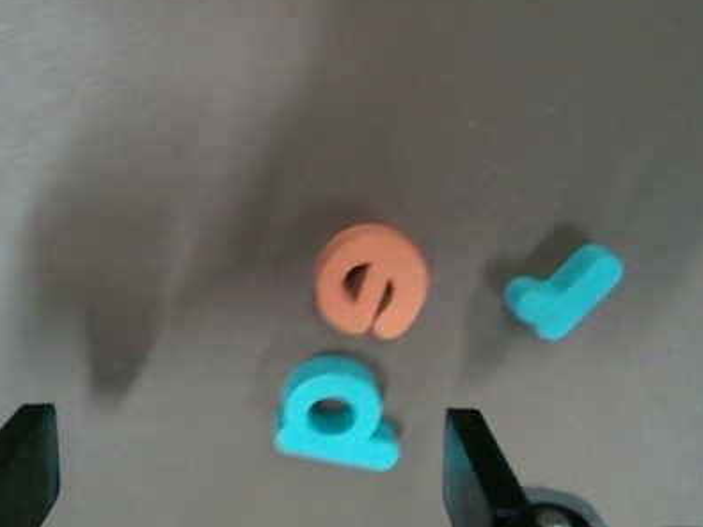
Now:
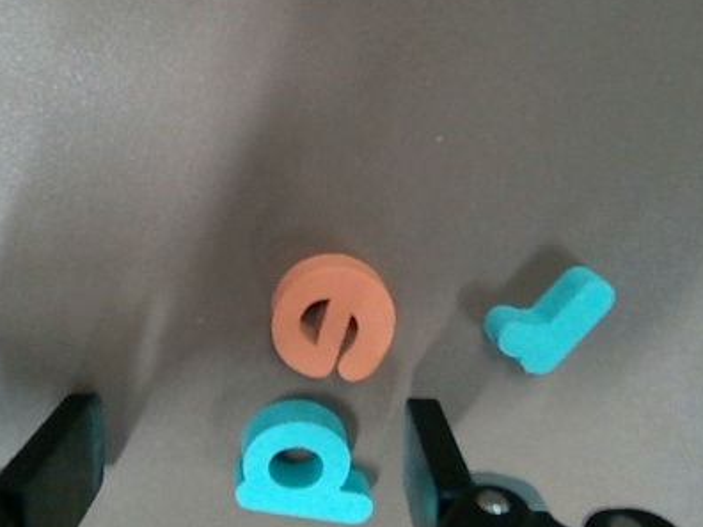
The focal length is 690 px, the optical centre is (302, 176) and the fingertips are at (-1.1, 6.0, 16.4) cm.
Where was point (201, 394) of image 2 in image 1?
[246, 348]
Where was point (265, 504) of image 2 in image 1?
[301, 449]
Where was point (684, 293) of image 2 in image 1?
[685, 272]
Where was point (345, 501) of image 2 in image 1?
[373, 449]
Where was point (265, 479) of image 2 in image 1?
[302, 427]
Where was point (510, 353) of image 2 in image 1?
[526, 321]
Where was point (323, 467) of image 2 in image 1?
[355, 417]
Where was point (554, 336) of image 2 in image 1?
[567, 306]
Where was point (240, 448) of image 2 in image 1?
[281, 398]
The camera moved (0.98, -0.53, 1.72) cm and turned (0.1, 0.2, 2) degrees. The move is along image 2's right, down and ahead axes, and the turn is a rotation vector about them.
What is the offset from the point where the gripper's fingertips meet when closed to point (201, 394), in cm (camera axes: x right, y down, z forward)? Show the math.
Same point in image 1: (246, 348)
Lens distortion: small
Corrected for the turn = (246, 348) rotated by (-0.1, -0.2, -2) degrees = (250, 351)
Shift in x = 250 − 201 = 49 px
Pixels from centre = 250 − 302 = -52 px
Depth = (focal length × move right − pixels from centre × move ahead) / shift = (690 × 0.98 − (-52) × 1.72) / 49 = (676.2 − (-89.44)) / 49 = 765.64 / 49 = 15.6 cm
Right of the camera = (x − centre x) × depth / focal length = (201 − 302) × 15.6 / 690 = -2.3 cm
Down from the camera = (y − centre y) × depth / focal length = (394 − 176) × 15.6 / 690 = 4.9 cm
From the fingertips = (right, down, depth) − fingertips = (-2.3, 4.9, 15.6) − (-1.1, 6.0, 16.4) = (-1.2, -1.1, -0.8) cm
Between the fingers? maybe
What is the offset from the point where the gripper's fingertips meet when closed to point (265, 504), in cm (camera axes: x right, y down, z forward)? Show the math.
Same point in image 1: (301, 449)
Lens distortion: small
Corrected for the turn = (301, 449) rotated by (-0.1, -0.2, -2) degrees = (308, 450)
Shift in y = 450 − 504 = -54 px
Pixels from centre = 450 − 176 = 274 px
Depth = (focal length × move down − pixels from centre × move ahead) / shift = (690 × (-0.53) − 274 × 1.72) / (-54) = (-365.7 − 471.28) / (-54) = -836.98 / (-54) = 15.5 cm
Right of the camera = (x − centre x) × depth / focal length = (265 − 302) × 15.5 / 690 = -0.8 cm
Down from the camera = (y − centre y) × depth / focal length = (504 − 176) × 15.5 / 690 = 7.4 cm
From the fingertips = (right, down, depth) − fingertips = (-0.8, 7.4, 15.5) − (-1.1, 6.0, 16.4) = (0.3, 1.4, -0.9) cm
Between the fingers? maybe
